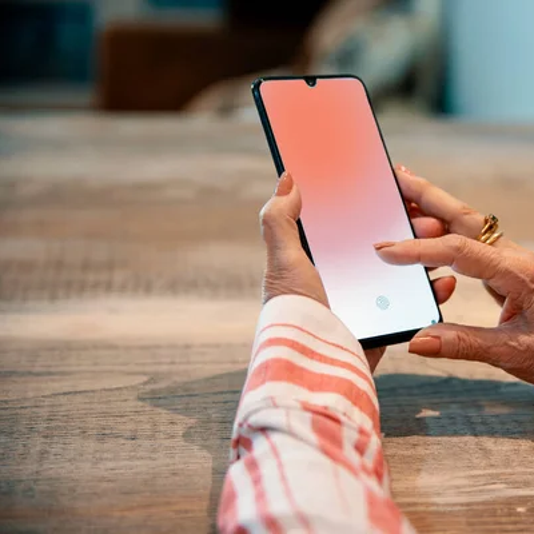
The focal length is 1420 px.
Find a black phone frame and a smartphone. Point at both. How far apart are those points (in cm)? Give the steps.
Black phone frame: pixel (281, 170), depth ≈ 75.9 cm
Smartphone: pixel (346, 203), depth ≈ 77.2 cm
Gap in the image plane ≈ 3.8 cm
Depth gap = 77.2 - 75.9 = 1.3 cm
Total distance = √(gap in the image plane² + depth gap²) = √(3.8² + 1.3²) = 4.0 cm
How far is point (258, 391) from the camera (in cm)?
65.2
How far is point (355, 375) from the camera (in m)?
0.683
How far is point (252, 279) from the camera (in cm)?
94.7
